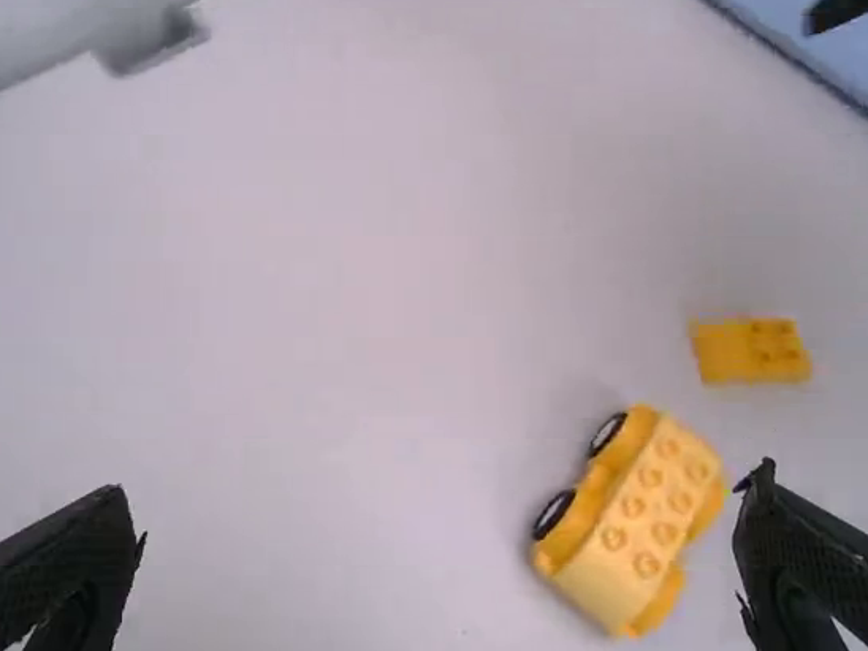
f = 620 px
Check the distance from my fingertips to the yellow car at (612, 536). I need it in centimeters. Reply in plain English.
18.1 centimeters away.
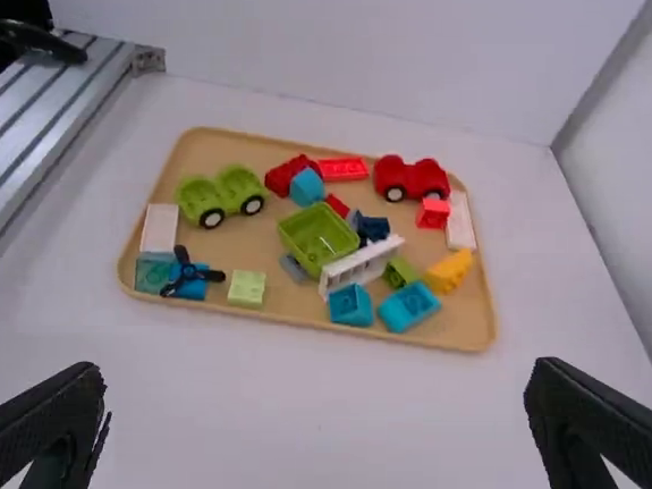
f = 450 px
Check the distance from my fingertips to the yellow block at (443, 278). I need it in centimeters. Reply in plain English.
38.0 centimeters away.
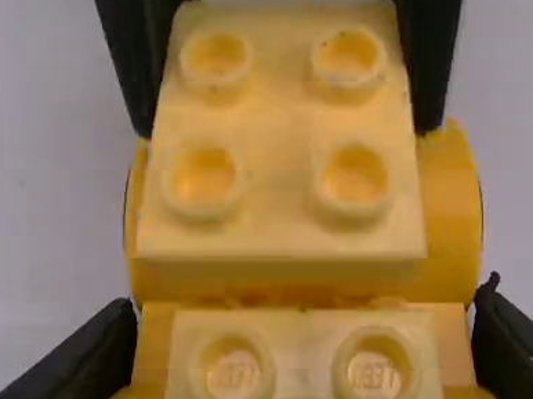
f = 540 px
Check the distance from my fingertips to the yellow block at (283, 184). I need it in centimeters. Reply in plain English.
3.9 centimeters away.
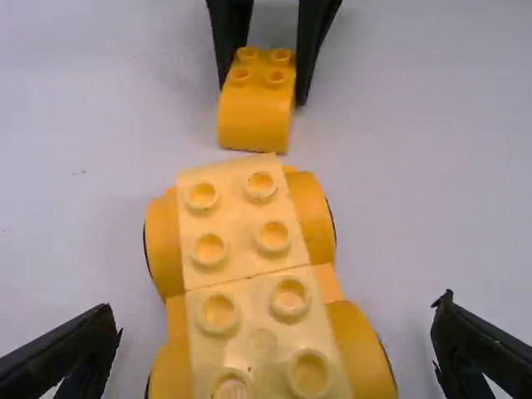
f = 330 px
Check the distance from my fingertips to the curved yellow block at (307, 194). I need it in centimeters. Reply in plain English.
3.9 centimeters away.
